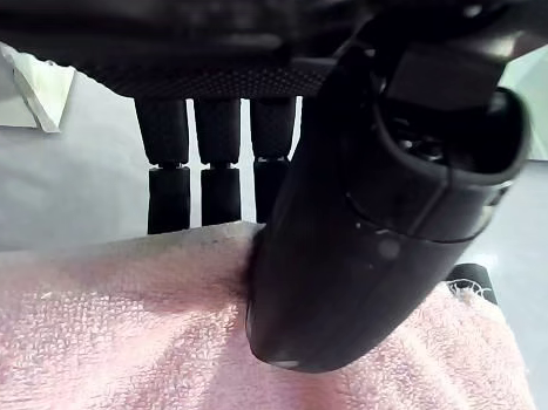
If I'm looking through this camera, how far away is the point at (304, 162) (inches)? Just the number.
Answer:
2.5
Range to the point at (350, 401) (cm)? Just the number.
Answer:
8.8
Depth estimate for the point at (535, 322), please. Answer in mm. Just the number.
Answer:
208
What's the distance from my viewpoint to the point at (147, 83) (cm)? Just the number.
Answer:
7.1
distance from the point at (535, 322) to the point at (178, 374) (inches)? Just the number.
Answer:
8.6
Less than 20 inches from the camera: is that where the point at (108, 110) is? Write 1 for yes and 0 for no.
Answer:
1
